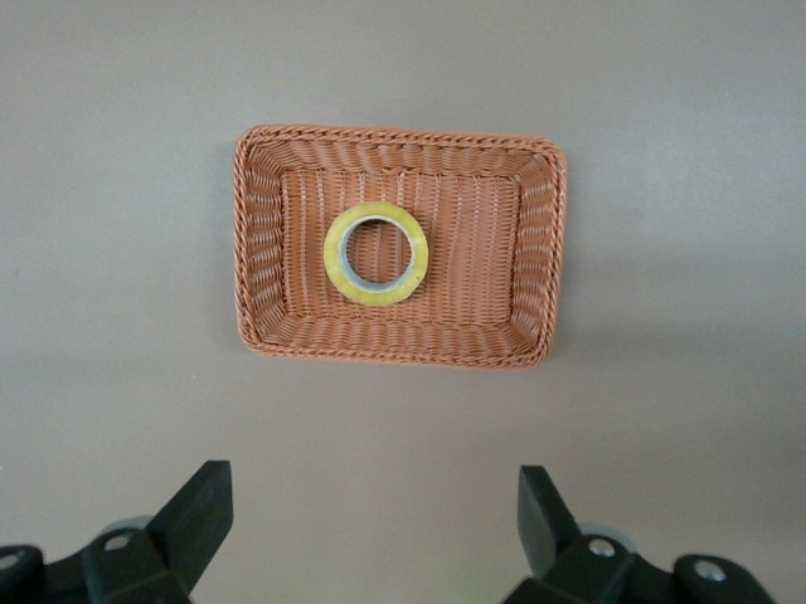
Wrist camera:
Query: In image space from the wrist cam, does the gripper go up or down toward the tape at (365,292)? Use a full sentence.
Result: In the camera picture, the jaws need to travel toward the tape by going up.
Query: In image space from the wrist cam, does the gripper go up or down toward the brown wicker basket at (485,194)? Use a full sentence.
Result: In the camera picture, the jaws need to travel toward the brown wicker basket by going up.
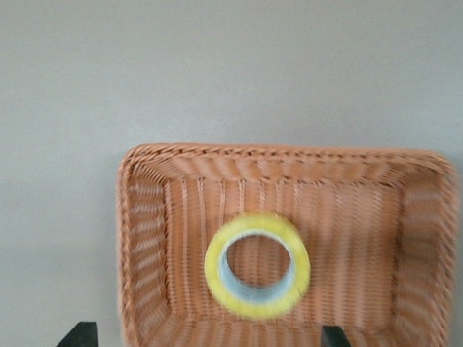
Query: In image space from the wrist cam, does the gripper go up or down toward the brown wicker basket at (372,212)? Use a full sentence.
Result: In the camera picture, the jaws need to travel toward the brown wicker basket by going up.
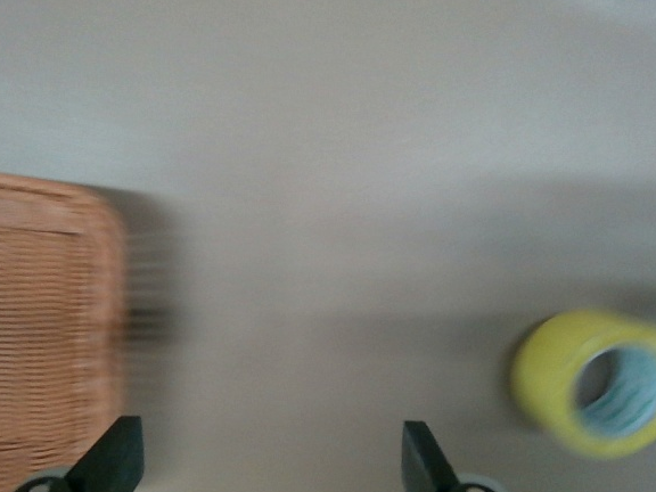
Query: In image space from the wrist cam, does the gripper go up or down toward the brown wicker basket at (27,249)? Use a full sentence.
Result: In the camera picture, the jaws need to travel toward the brown wicker basket by going up.
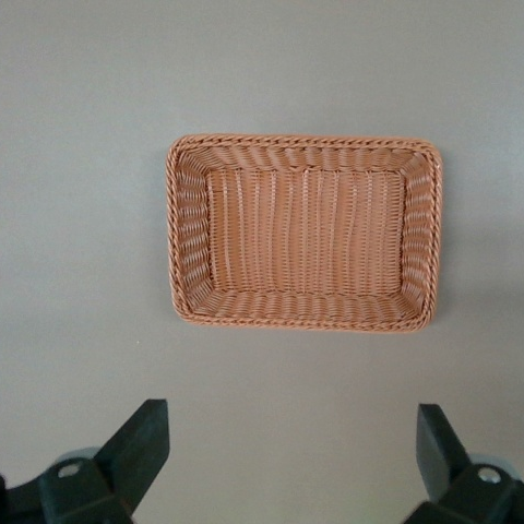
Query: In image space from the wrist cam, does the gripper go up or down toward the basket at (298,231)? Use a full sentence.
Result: In the camera picture, the jaws need to travel toward the basket by going up.
